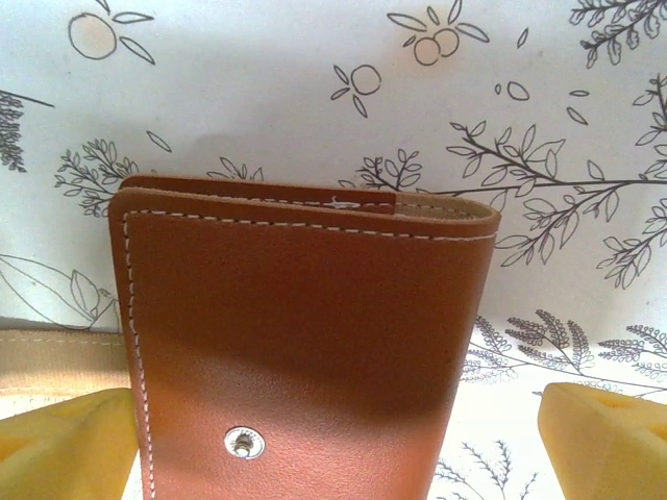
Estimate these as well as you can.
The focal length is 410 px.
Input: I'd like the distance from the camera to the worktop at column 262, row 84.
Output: 3.1 inches
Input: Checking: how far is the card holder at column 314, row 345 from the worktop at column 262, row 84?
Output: 2.0 inches
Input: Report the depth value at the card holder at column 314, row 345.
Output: 3.1 inches
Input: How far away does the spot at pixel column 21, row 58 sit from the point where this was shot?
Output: 3.0 inches
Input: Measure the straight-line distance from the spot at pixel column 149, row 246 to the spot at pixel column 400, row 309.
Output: 1.9 inches
